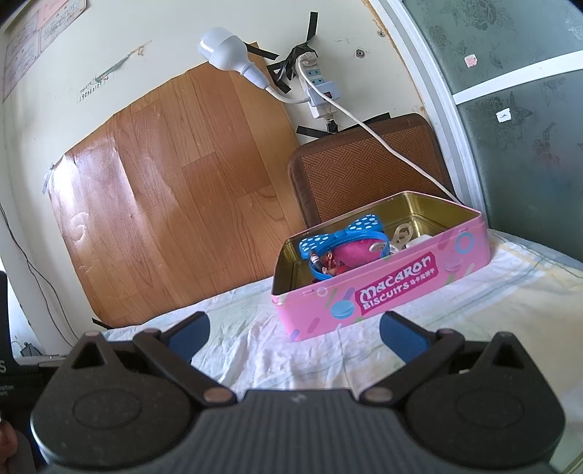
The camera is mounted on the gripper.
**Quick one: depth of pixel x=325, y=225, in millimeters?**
around 598 millimeters

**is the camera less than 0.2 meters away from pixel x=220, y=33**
no

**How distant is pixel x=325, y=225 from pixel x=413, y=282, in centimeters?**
around 31.3 centimeters

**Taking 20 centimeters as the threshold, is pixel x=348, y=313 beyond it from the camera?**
yes

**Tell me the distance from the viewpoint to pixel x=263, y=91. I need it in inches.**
around 20.7 inches

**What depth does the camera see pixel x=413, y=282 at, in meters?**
around 0.311 meters

